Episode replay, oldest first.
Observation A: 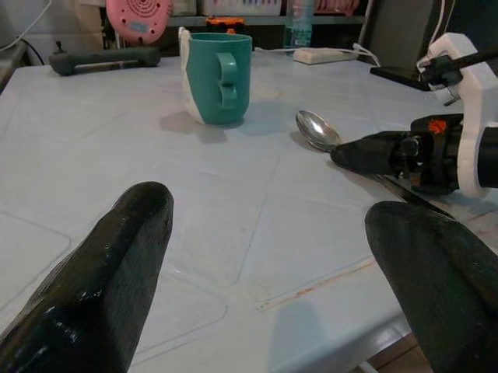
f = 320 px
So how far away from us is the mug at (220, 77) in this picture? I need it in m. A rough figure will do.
0.33 m
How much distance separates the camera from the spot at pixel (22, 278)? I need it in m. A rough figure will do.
0.18 m
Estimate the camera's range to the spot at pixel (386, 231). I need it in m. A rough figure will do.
0.09 m
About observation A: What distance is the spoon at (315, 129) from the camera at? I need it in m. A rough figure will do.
0.34 m
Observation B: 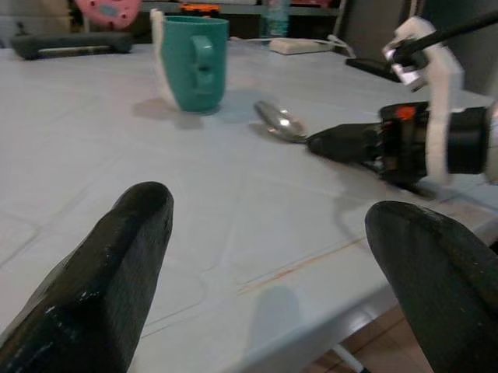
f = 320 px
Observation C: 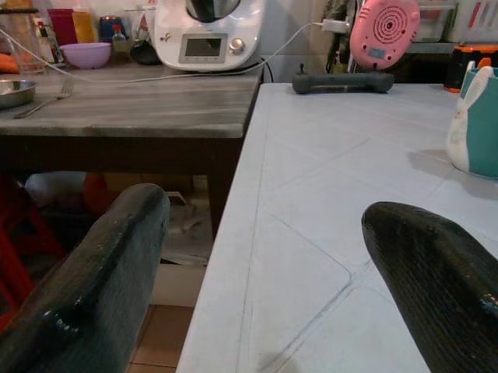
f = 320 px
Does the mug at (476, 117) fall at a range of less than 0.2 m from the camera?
No
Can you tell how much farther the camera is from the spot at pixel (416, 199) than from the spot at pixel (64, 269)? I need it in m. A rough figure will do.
0.22 m
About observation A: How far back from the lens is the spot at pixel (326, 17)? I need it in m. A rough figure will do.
0.90 m
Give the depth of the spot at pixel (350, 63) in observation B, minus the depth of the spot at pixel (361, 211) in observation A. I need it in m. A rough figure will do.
0.47 m
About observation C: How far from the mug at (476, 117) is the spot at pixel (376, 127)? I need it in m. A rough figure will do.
0.17 m
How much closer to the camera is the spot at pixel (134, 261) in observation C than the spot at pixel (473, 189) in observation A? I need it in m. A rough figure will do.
0.15 m
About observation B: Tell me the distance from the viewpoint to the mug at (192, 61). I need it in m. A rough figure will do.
0.32 m
